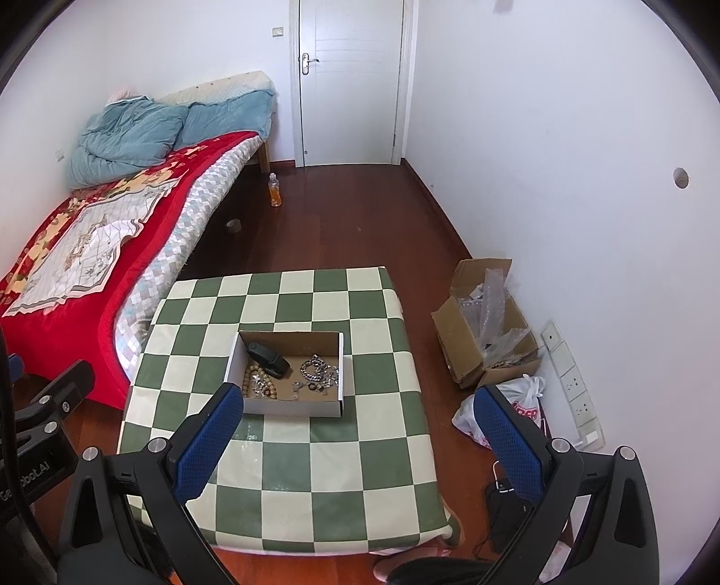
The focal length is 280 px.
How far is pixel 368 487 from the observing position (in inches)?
13.09

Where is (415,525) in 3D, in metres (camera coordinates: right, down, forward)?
(0.081, 0.333, 0.289)

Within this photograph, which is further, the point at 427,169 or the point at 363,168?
the point at 363,168

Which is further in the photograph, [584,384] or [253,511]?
[584,384]

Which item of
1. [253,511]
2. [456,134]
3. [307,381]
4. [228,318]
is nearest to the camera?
[253,511]

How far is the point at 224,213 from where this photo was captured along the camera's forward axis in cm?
168.8

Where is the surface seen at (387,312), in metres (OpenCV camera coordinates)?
(0.057, 0.040, 0.569)

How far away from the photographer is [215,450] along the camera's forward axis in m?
0.073

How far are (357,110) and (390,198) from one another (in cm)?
89.0

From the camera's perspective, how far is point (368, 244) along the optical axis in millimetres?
1484

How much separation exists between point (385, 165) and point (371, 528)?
253.7cm

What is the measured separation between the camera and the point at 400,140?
219.9cm

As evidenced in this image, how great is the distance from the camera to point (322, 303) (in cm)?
58.0

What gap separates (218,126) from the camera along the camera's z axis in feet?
5.146

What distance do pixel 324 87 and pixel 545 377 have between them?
2.365m

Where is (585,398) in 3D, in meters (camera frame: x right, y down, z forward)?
(0.654, 0.294, 0.557)

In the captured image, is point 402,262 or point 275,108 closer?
point 402,262

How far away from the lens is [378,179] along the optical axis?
2100mm

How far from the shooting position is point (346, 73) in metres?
1.700

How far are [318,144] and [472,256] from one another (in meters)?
1.674

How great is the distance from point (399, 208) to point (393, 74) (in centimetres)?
122.0

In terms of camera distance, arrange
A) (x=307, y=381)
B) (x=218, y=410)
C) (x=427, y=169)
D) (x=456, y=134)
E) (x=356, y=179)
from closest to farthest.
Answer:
(x=218, y=410) → (x=307, y=381) → (x=456, y=134) → (x=427, y=169) → (x=356, y=179)

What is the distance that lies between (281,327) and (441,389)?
2.122 feet
